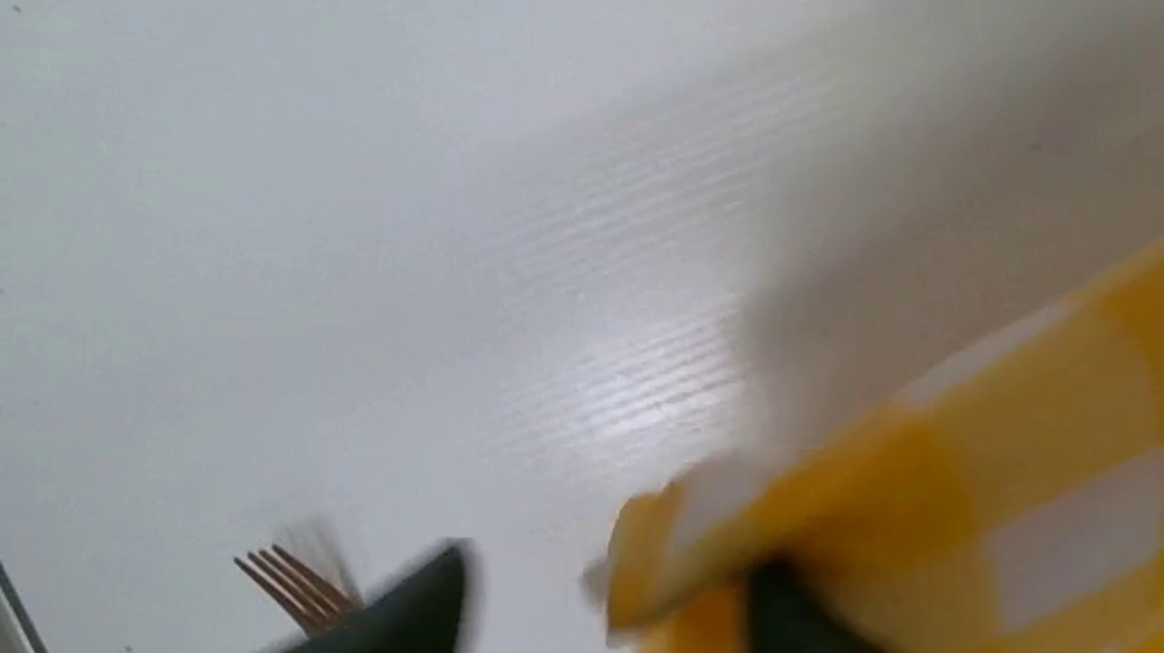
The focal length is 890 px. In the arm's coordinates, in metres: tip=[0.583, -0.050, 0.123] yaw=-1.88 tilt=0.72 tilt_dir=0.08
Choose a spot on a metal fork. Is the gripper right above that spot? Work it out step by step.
Metal fork: at (302, 592)
Spot straight below the gripper: (732, 440)
Gap right in the picture: about -0.146 m
Gap up in the picture: about -0.065 m
Picture right, in the arm's axes = (cos(yaw), sin(yaw)) = (cos(-1.88), sin(-1.88)) = (-0.304, -0.953)
Picture up, in the arm's axes = (-sin(yaw), cos(yaw)) = (0.953, -0.304)
Move = gap right * picture right + gap up * picture up = -0.146 * (-0.304, -0.953) + (-0.065) * (0.953, -0.304) = (-0.018, 0.159) m
New position = tip + move = (0.583, -0.050) + (-0.018, 0.159) = (0.565, 0.109) m
Length of the move = sqrt((-0.018)^2 + 0.159^2) = 0.160 m
Lined up (within 0.02 m)? 0.160 >= 0.02, so no
